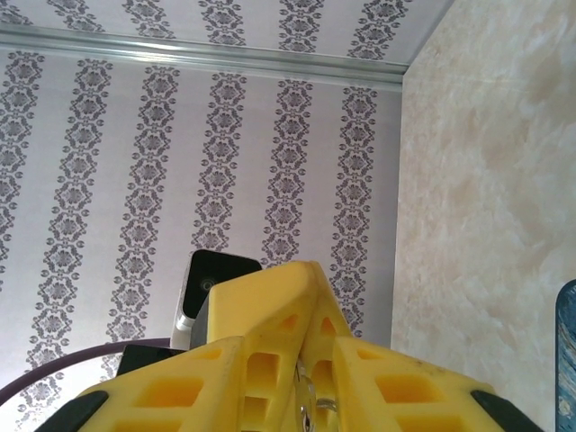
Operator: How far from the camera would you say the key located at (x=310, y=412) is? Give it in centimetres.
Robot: 10.1
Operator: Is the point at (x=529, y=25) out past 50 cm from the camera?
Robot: Nope.
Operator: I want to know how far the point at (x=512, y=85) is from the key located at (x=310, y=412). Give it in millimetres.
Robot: 357
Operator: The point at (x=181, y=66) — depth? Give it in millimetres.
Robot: 709
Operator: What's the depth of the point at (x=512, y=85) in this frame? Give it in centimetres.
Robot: 33.0
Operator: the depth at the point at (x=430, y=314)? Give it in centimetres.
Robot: 46.1
